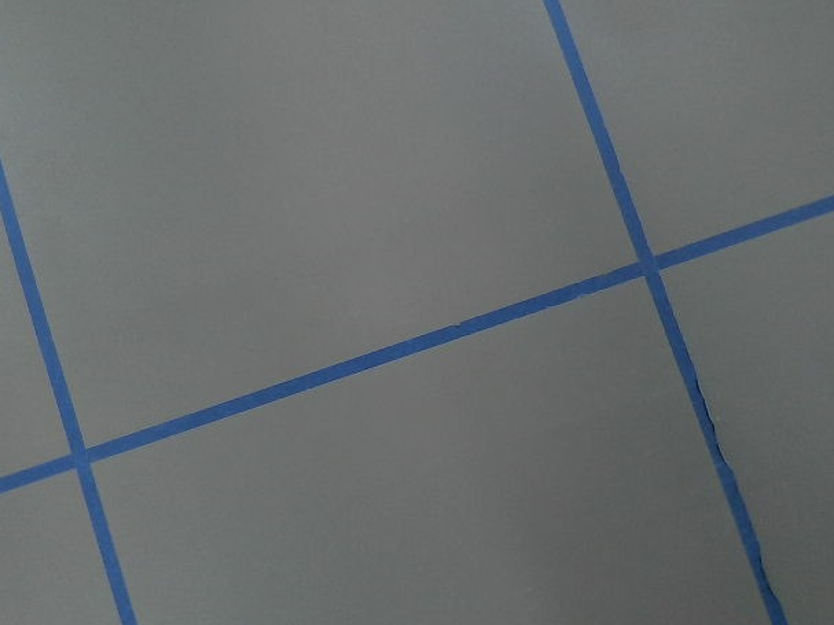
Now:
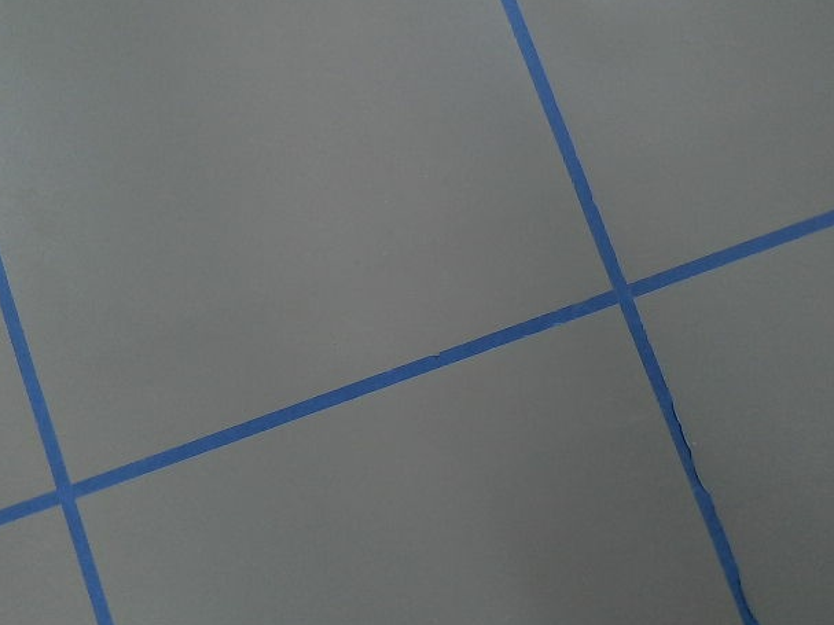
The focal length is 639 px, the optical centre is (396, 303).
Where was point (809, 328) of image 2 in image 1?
out of view
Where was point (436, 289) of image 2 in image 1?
[458, 258]
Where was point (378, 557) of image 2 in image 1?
[395, 527]
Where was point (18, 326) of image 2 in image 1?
[34, 288]
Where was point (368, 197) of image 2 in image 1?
[392, 163]
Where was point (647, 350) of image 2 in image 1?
[672, 324]
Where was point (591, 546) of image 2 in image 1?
[611, 520]
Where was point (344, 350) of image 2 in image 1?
[364, 319]
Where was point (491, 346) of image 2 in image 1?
[513, 317]
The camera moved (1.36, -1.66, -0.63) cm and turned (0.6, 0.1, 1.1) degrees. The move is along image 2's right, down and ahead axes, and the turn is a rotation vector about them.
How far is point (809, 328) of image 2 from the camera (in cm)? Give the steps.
In image 1: out of view, so can't triangulate
Depth by eye ≈ 42.8 cm
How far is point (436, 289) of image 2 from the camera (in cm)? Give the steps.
In image 1: (458, 258)
Lens distortion: small
With the camera's turn undone = (458, 258) rotated by (-0.6, -0.1, -1.1) degrees = (456, 264)
Disparity in y = 264 - 289 = -25 px
Pixels from centre = 264 - 303 = -39 px
Depth = (focal length * move down - pixels from centre * move ahead) / disparity = (639 * (-1.66) - (-39) * (-0.63)) / (-25) = (-1060.74 - 24.57) / (-25) = -1085.31 / (-25) = 43.4 cm
